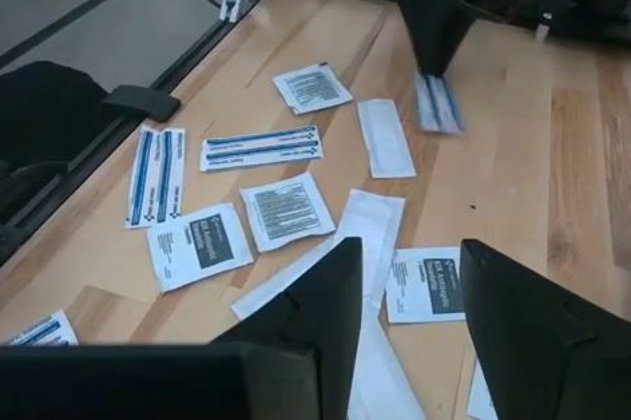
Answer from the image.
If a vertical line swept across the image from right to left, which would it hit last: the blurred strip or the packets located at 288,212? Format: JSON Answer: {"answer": "the packets"}
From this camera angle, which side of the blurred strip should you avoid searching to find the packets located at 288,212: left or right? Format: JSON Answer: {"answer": "right"}
